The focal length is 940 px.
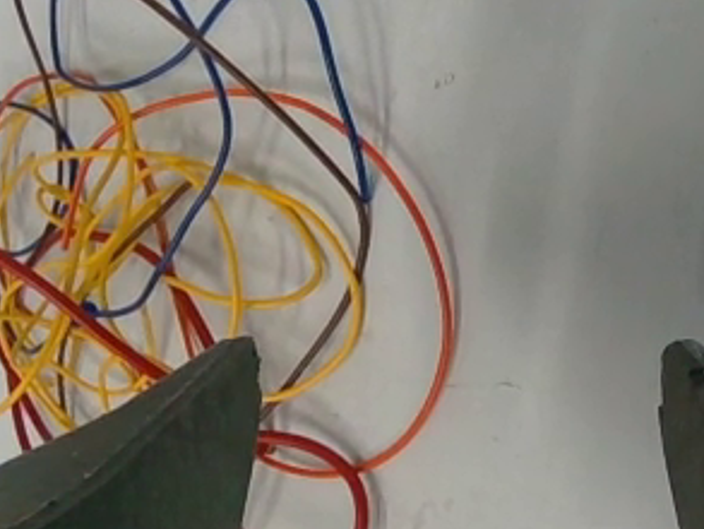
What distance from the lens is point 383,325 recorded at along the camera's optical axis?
214mm

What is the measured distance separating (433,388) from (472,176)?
0.160 feet

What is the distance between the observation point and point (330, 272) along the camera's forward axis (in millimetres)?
223

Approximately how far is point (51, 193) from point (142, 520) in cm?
21.9

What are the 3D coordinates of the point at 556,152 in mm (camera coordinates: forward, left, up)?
(171, -38, 21)

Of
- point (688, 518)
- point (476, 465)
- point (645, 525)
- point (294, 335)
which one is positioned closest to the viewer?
point (688, 518)

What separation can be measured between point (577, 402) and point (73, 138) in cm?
18.5

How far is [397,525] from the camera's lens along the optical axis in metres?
0.22

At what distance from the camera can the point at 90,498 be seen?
0.09 m

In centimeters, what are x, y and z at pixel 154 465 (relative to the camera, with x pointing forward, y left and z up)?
(10.3, 2.1, -2.1)

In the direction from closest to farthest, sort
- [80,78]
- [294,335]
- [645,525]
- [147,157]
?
[645,525] < [294,335] < [147,157] < [80,78]

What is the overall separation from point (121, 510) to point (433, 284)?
0.378 ft

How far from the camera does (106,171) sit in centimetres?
25.5

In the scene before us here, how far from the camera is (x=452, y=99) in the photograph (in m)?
0.19

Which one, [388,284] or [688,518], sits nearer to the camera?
[688,518]

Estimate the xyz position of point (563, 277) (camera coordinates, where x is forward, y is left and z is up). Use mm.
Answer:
(175, -40, -3)

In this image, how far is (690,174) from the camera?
0.498ft

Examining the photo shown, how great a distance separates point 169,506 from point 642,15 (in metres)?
0.11

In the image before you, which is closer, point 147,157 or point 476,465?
point 476,465

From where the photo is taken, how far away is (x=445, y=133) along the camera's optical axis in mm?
189

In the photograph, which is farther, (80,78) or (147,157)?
(80,78)

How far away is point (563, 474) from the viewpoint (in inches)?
7.29

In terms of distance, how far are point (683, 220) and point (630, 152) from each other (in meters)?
0.01
